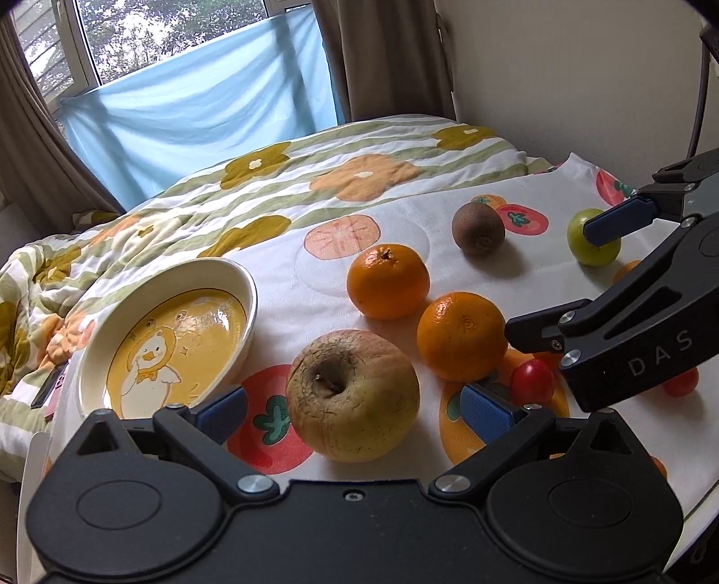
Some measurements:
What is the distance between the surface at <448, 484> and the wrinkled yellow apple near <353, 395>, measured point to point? 4.0 in.
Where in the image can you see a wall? <562, 68>
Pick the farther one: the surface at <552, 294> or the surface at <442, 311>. The surface at <552, 294>.
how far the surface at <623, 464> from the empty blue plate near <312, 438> I don't see the empty blue plate anywhere in the frame.
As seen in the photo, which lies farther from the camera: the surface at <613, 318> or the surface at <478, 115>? The surface at <478, 115>.
